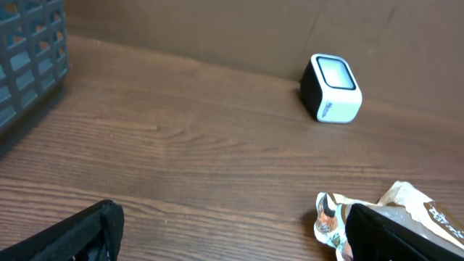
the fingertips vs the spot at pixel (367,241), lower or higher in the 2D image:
higher
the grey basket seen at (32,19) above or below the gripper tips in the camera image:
above
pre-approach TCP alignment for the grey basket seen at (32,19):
left 20.2 cm; up 7.0 cm
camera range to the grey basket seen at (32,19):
23.6 cm
